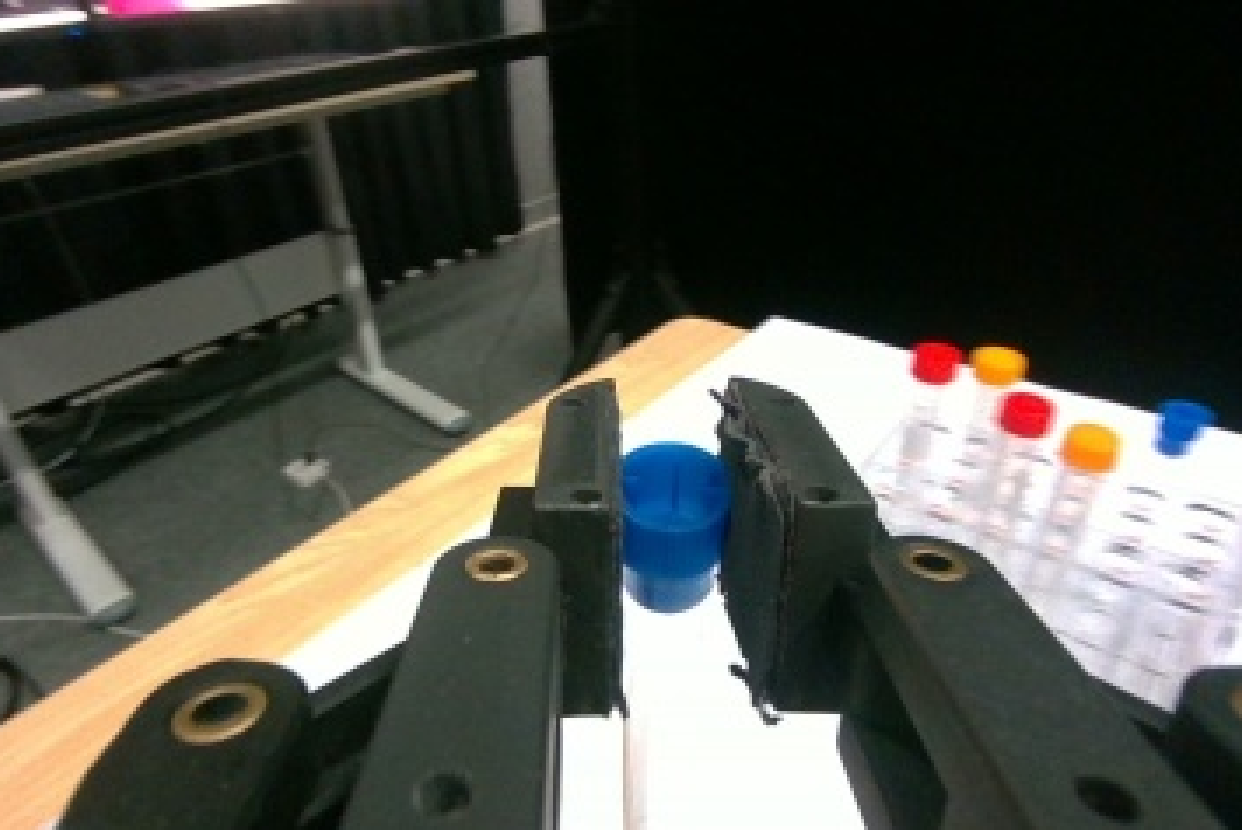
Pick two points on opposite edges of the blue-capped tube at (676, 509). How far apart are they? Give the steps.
Real size ≈ 2.1 cm
Endpoints: (676, 443), (676, 611)
Size in the image = 611 − 443 = 168 px
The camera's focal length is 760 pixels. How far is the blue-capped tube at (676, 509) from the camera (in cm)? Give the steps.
Depth = focal length × real size ÷ size in the image = 760 × 2.1 ÷ 168 = 9.5 cm
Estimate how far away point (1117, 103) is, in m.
0.82
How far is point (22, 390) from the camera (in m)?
1.39
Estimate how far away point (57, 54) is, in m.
1.56
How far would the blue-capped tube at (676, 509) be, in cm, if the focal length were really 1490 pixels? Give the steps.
Depth = focal length × real size ÷ size in the image = 1490 × 2.1 ÷ 168 = 18.6 cm
